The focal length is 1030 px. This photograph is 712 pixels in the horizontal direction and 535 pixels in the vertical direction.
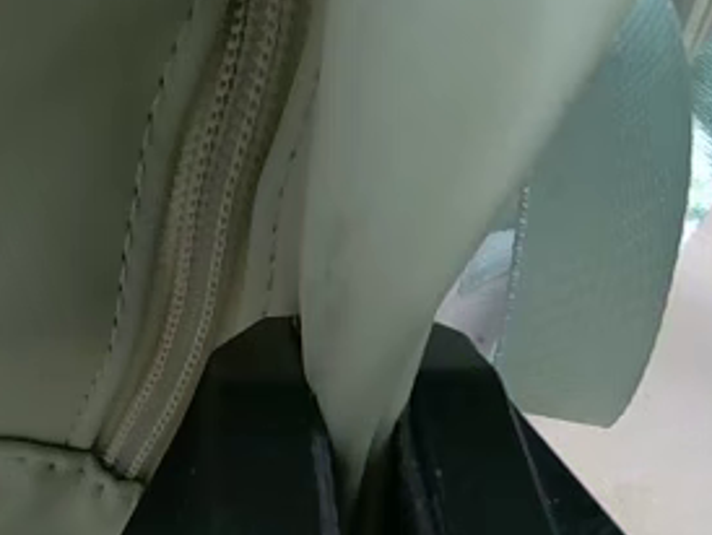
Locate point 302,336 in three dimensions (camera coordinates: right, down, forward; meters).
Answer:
(-0.004, 0.005, 0.080)

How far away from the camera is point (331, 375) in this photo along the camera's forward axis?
0.07m

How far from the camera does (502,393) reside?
0.07 m

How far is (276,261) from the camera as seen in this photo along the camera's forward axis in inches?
3.96

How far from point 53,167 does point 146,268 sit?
14 mm

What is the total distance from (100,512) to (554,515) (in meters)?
0.07

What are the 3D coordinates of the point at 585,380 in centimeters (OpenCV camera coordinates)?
(2.9, 1.4, 13.5)

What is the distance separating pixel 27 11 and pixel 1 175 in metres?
0.02

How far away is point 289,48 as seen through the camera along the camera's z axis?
0.09 metres

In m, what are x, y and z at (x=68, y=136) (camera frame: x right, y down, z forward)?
(-0.026, -0.012, 0.094)

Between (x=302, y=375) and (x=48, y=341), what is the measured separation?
0.04m

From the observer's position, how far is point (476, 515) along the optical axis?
65 millimetres

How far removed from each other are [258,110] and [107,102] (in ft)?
0.04

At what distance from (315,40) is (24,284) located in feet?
0.12

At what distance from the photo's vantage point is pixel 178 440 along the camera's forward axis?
67 mm

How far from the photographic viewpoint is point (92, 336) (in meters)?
0.11

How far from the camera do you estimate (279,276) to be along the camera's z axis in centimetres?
10.1

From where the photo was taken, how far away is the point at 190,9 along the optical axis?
90 millimetres
